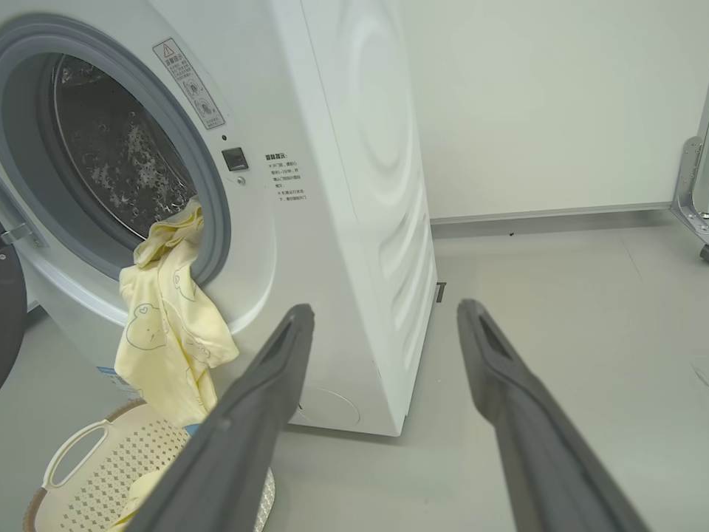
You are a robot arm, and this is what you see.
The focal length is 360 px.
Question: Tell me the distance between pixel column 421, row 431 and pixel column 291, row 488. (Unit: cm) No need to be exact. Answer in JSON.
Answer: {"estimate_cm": 22}

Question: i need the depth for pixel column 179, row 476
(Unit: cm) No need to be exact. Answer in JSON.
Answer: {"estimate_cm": 6}

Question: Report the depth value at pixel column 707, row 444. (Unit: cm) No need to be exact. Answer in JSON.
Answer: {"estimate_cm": 45}

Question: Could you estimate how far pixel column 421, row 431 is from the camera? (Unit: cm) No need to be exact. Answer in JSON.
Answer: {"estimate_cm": 58}

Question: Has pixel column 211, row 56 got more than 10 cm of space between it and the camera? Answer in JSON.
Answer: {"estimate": true}

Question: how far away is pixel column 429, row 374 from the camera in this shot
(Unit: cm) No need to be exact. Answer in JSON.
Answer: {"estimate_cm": 67}

